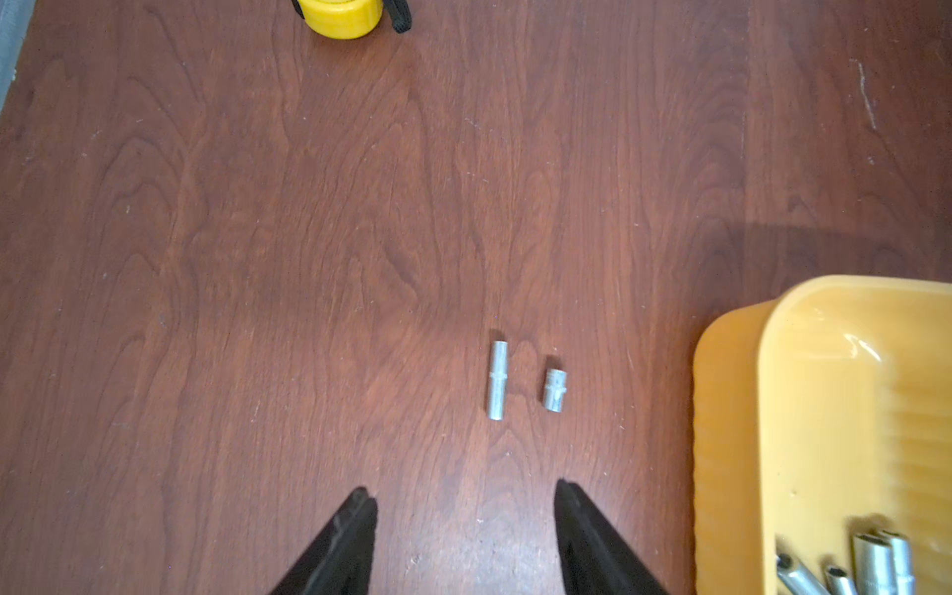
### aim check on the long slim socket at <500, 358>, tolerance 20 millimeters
no

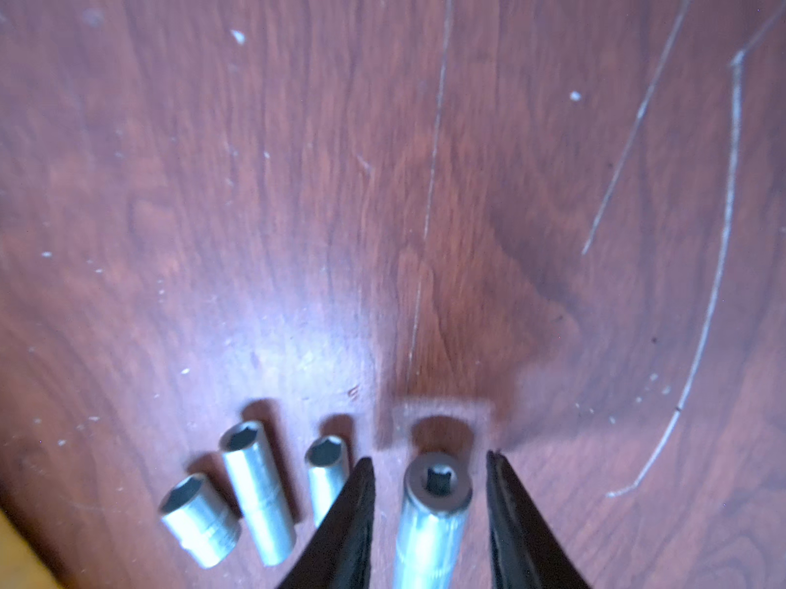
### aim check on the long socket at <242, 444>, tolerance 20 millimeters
no

